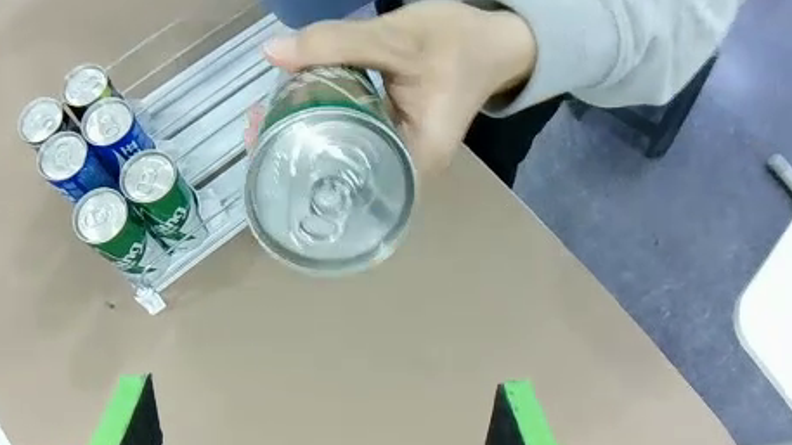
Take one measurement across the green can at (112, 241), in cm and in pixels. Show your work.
True size: about 4.1 cm
Endpoints: (101, 253), (134, 220)
Apparent size = sqrt((134 - 101)^2 + (253 - 220)^2) = 47 px
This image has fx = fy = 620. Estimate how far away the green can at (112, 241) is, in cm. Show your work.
Depth = focal length * true size / apparent size = 620 * 4.1 / 47 = 54.1 cm
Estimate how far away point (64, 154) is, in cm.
54.8
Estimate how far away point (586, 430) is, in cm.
54.9
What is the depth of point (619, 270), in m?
1.50
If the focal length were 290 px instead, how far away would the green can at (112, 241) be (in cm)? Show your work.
Depth = focal length * true size / apparent size = 290 * 4.1 / 47 = 25.3 cm
